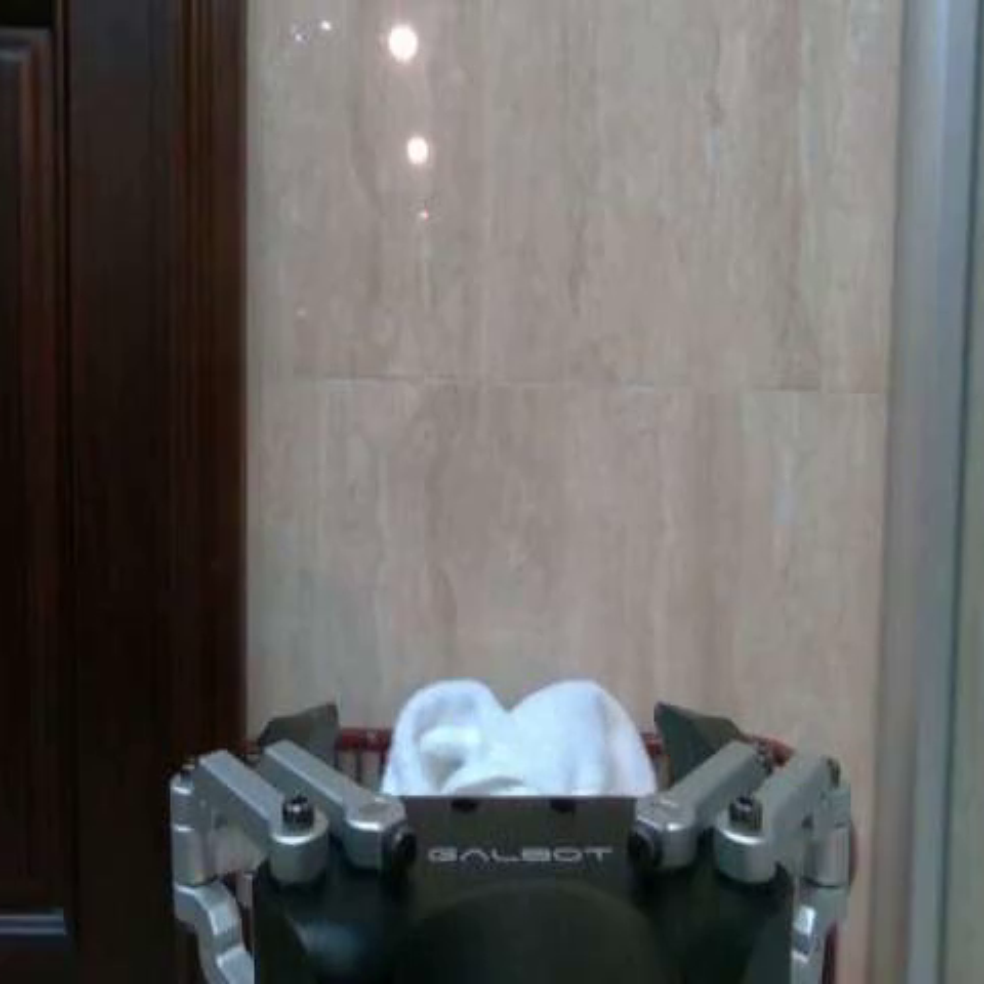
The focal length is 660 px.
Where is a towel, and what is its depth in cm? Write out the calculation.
Location: (511, 736)
Edge pixels: (394, 736), (640, 738)
Apparent size = √((640 − 394)² + (738 − 736)²) = 246 px
Real size ≈ 16.2 cm
Depth = focal length × real size / apparent size = 660 × 16.2 / 246 = 43.5 cm
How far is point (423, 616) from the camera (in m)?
0.520
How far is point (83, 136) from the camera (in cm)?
59.5
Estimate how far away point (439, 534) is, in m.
0.519
